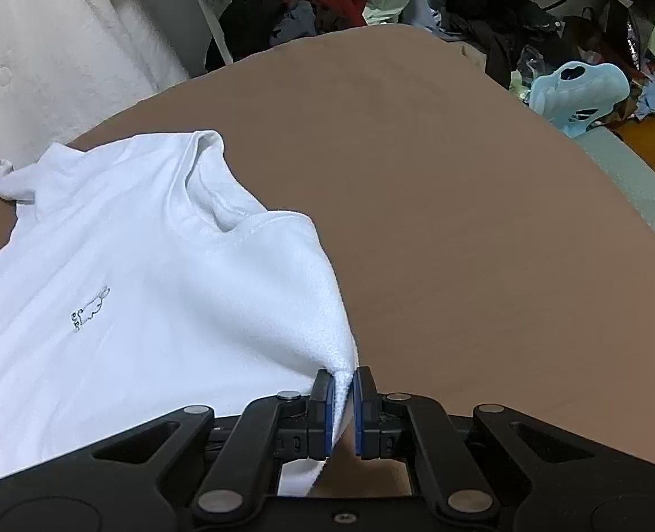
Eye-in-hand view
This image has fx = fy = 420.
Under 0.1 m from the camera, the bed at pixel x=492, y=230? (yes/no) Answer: no
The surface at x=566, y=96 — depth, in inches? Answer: roughly 33.1 in
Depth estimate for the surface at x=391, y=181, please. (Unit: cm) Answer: roughly 31.7 cm
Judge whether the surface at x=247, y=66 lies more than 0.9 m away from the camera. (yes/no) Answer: no
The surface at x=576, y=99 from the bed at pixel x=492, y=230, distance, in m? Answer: roughly 0.870 m
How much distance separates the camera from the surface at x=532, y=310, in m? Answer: roughly 0.225 m
